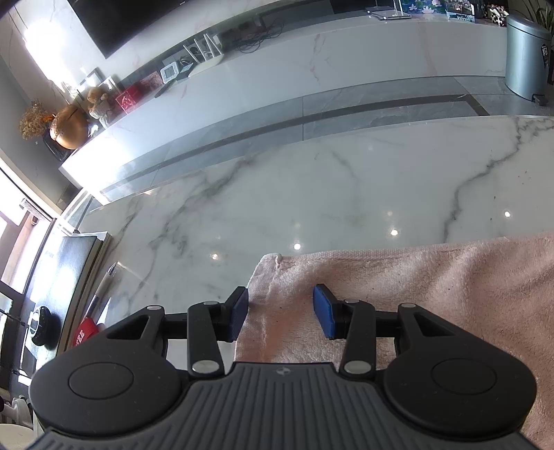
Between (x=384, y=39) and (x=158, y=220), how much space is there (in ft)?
3.767

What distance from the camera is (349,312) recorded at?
0.099m

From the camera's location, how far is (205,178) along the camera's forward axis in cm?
28.9

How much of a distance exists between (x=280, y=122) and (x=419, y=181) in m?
0.974

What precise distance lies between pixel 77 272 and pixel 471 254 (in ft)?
1.335

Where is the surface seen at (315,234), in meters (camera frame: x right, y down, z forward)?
(0.025, 0.003, 0.195)

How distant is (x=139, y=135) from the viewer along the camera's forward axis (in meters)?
1.300

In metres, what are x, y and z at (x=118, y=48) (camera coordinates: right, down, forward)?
(-0.913, -1.010, 0.948)

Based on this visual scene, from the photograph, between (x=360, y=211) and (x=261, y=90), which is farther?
(x=261, y=90)

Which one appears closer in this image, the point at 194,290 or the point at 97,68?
the point at 194,290

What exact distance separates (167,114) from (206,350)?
144.1 cm

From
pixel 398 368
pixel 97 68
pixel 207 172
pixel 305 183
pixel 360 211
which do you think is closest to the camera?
pixel 398 368

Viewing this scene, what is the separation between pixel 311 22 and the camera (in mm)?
987

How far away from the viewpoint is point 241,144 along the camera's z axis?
1.067 m

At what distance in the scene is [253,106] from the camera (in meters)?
1.177

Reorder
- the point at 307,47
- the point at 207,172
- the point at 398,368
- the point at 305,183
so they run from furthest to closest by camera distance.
the point at 307,47 → the point at 207,172 → the point at 305,183 → the point at 398,368

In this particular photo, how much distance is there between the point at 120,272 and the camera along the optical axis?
0.253 m

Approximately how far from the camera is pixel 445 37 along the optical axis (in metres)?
0.740

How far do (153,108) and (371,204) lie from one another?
1.389 meters

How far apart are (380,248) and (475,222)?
7.9 cm

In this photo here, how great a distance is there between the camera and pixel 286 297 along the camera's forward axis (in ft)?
0.507

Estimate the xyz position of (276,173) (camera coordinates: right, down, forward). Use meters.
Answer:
(-0.005, -0.056, 0.250)

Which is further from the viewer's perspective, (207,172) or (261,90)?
(261,90)
